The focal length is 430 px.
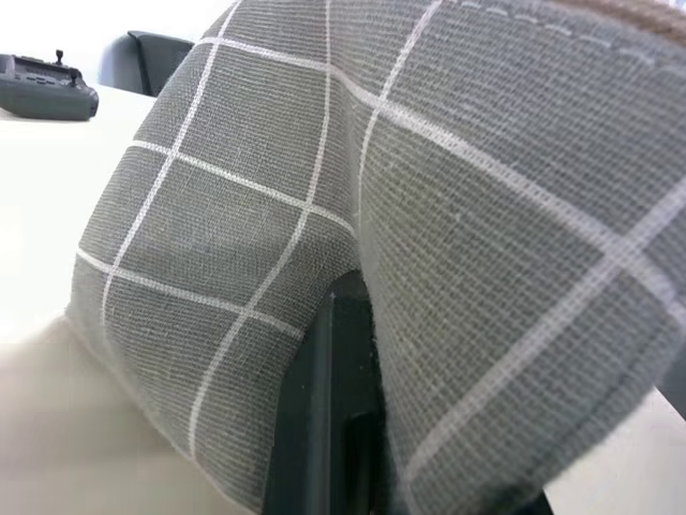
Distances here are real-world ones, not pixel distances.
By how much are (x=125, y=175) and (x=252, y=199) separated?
0.104 ft

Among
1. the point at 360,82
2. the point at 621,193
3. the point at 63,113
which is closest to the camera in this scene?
the point at 621,193

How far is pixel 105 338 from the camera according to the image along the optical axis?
0.09 m

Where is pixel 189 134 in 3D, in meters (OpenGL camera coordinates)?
(-0.036, 0.029, -0.098)

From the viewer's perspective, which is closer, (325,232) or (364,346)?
(364,346)

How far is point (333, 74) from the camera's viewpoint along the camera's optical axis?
0.09 metres

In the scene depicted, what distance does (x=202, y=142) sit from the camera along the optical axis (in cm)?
9.8

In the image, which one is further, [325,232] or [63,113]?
[63,113]

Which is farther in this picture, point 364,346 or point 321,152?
point 321,152

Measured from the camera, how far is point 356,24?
0.251ft

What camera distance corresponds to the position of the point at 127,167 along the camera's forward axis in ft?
0.32

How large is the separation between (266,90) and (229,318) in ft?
0.17

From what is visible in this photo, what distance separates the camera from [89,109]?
1.438 ft

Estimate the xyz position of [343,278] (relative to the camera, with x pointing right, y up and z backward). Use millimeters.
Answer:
(0, -4, -81)

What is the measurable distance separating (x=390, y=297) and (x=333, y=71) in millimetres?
55

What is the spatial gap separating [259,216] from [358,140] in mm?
32

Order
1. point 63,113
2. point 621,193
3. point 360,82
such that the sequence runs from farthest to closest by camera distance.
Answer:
1. point 63,113
2. point 360,82
3. point 621,193

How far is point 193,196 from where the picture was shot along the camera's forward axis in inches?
3.72

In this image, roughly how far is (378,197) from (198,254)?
0.05 m

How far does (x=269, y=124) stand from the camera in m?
0.10

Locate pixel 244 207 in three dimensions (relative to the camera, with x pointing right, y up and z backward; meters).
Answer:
(-0.021, 0.011, -0.093)

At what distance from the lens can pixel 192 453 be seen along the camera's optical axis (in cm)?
8.1
